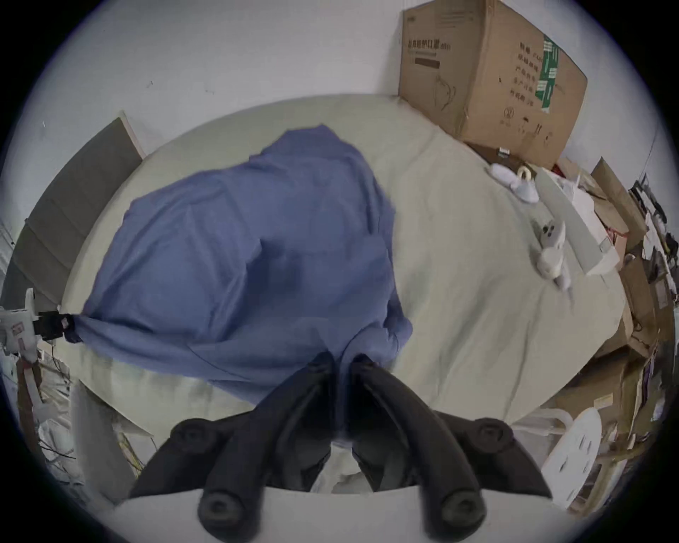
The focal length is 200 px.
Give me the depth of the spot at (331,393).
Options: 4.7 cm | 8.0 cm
8.0 cm
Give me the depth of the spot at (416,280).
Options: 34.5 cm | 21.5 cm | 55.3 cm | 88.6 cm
21.5 cm
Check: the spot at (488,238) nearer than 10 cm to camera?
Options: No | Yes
No
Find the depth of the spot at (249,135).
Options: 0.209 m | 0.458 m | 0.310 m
0.458 m
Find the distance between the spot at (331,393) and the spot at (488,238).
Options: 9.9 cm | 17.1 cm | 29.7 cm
29.7 cm
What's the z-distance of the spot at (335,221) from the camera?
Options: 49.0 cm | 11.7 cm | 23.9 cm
23.9 cm
